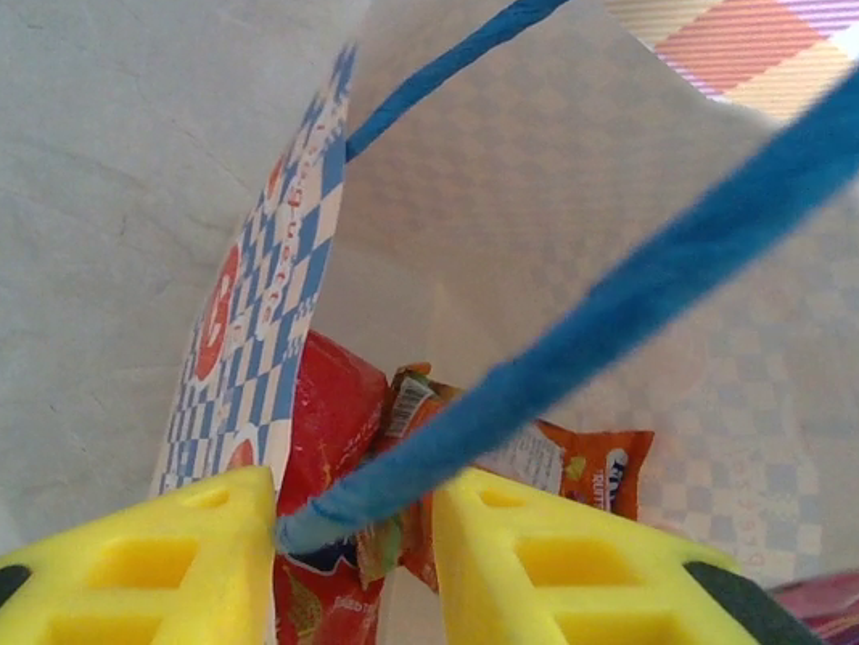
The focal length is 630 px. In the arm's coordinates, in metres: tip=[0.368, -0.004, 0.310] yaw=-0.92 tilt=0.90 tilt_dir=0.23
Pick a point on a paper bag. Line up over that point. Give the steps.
Paper bag: at (782, 415)
Spot straight below the gripper: (103, 489)
Offset right in the picture ~ 0.222 m
Offset up in the picture ~ 0.026 m
Picture right, in the arm's axes = (cos(yaw), sin(yaw)) = (cos(-0.92), sin(-0.92)) = (0.606, -0.796)
Picture up, in the arm's axes = (-sin(yaw), cos(yaw)) = (0.796, 0.606)
Move = offset right * picture right + offset up * picture up = 0.222 * (0.606, -0.796) + 0.026 * (0.796, 0.606) = (0.155, -0.161) m
New position = tip + move = (0.368, -0.004) + (0.155, -0.161) = (0.523, -0.165) m
Distance to move = sqrt(0.155**2 + (-0.161)**2) = 0.223 m
Lined up already (within 0.02 m)? 0.223 >= 0.02, so no
